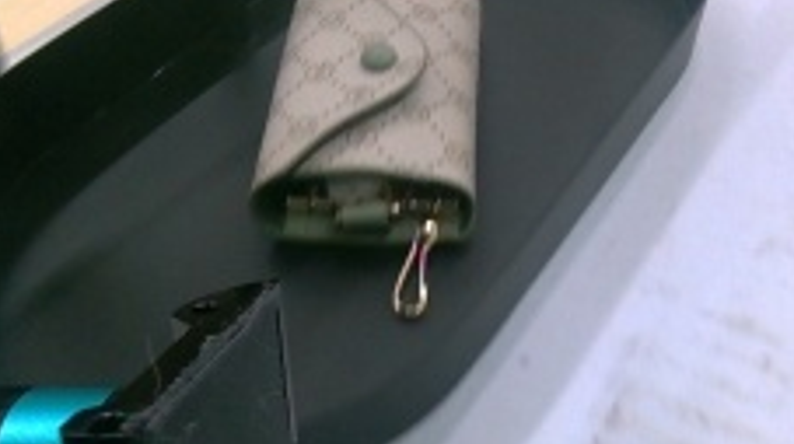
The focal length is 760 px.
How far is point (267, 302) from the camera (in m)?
0.10
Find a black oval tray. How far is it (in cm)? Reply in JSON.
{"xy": [75, 228], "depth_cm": 21.8}
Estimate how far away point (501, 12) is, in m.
0.29
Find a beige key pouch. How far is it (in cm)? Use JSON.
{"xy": [372, 96], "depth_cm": 21.0}
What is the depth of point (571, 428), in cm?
19.3
